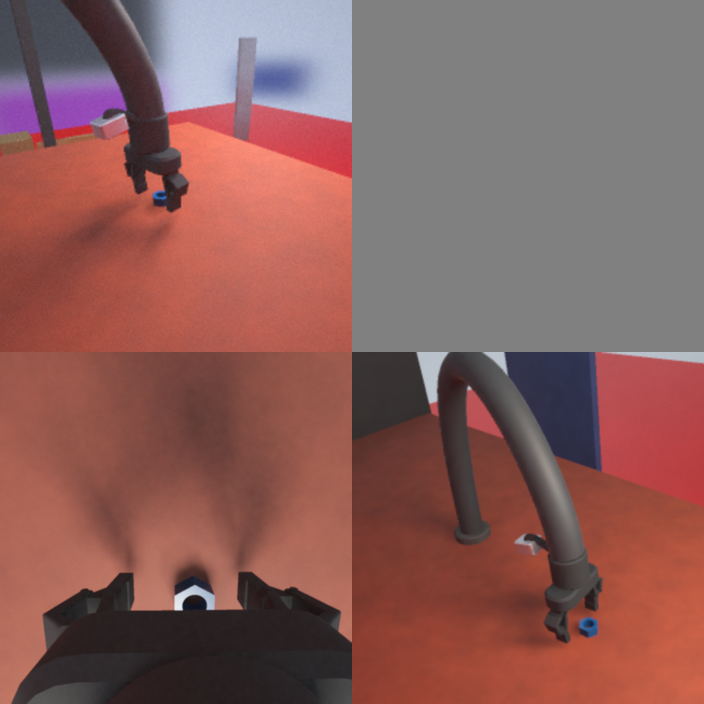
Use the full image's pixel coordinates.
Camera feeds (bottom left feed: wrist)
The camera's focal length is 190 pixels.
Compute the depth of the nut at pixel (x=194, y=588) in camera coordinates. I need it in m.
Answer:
0.154 meters
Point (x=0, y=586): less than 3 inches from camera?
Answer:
no
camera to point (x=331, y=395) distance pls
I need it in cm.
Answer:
14.1 centimeters
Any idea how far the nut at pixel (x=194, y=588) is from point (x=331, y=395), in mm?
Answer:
175 millimeters
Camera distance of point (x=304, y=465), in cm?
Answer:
15.1 centimeters
